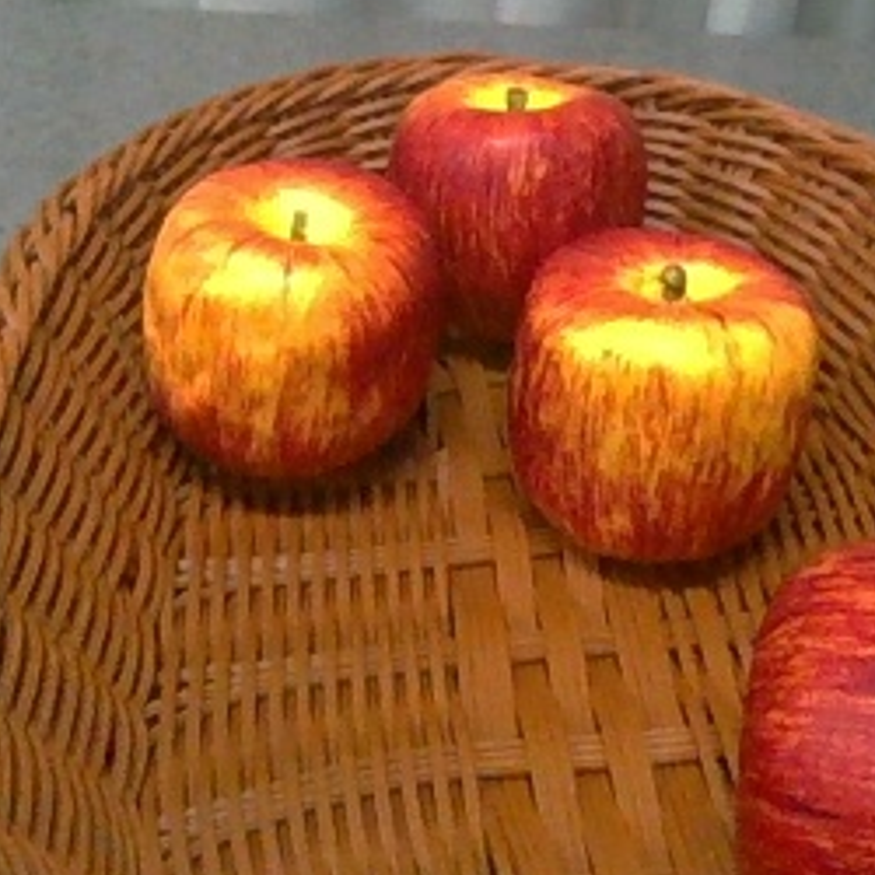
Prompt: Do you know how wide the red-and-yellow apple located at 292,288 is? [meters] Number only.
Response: 0.066

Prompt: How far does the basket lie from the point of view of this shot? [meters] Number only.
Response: 0.254

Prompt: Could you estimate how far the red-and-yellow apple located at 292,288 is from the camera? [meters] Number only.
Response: 0.293

